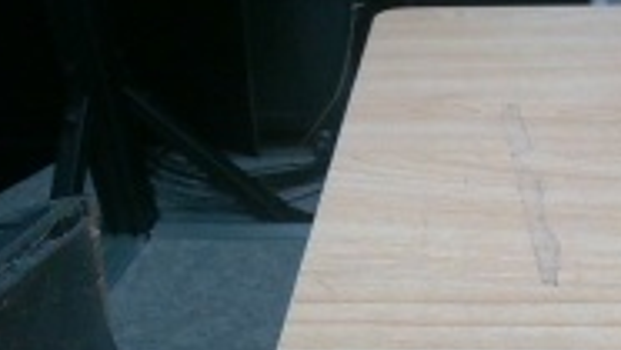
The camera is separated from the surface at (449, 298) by 21.4 centimeters.
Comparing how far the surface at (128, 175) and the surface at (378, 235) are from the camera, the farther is the surface at (128, 175).
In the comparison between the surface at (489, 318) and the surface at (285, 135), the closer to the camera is the surface at (489, 318).
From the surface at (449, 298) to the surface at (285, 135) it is 121.2 centimeters.
